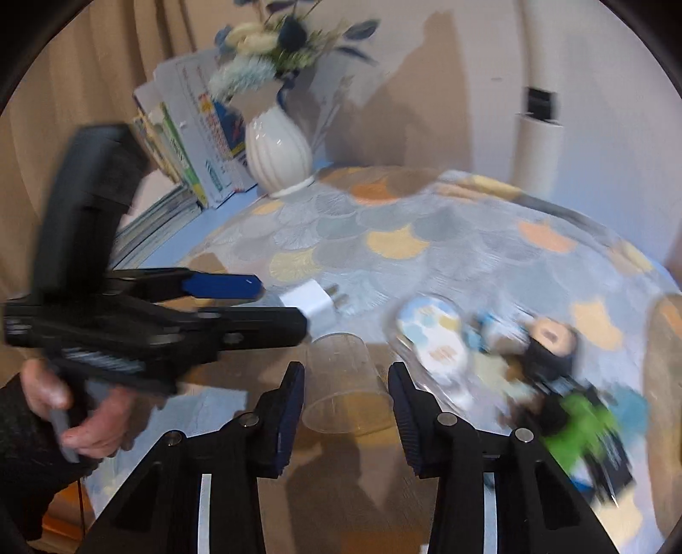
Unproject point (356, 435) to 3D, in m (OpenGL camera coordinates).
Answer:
(0.007, -0.071, -0.127)

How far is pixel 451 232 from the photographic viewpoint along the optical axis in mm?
204

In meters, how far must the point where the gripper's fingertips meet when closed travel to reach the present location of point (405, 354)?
0.043

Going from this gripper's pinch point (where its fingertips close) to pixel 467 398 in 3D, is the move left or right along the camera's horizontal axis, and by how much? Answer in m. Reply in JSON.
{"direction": "right", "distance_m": 0.062}

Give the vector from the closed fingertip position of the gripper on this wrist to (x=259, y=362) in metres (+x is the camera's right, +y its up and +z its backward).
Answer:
(-0.058, -0.005, -0.038)

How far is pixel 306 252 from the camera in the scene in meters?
0.238

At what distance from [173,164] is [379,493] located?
20.75 inches

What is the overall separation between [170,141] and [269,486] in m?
0.486

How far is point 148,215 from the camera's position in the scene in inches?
13.41

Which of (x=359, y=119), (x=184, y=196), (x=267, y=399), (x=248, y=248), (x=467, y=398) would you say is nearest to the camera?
(x=267, y=399)

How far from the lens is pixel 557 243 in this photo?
166 millimetres

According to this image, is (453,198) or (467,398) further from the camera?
(453,198)

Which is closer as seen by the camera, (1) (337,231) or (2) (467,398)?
(2) (467,398)

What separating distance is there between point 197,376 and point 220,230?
21.7cm

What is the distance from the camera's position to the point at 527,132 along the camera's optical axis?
152mm

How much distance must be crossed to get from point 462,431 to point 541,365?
2.94 inches

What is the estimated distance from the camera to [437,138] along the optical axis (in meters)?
0.293

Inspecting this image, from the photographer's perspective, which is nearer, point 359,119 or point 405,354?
point 405,354

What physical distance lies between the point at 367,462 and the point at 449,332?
0.277 feet

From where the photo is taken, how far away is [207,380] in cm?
16.4

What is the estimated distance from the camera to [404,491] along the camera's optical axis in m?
0.101

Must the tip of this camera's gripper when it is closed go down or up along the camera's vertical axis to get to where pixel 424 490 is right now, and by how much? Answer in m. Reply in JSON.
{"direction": "down", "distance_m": 0.056}

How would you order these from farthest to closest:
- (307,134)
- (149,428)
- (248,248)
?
(307,134) → (248,248) → (149,428)

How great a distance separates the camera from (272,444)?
6.8cm

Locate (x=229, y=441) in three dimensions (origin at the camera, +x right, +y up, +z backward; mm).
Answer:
(-34, -41, -64)

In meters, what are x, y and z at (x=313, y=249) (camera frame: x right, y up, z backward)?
(-0.028, 0.048, -0.239)

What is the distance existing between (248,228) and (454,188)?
0.237m
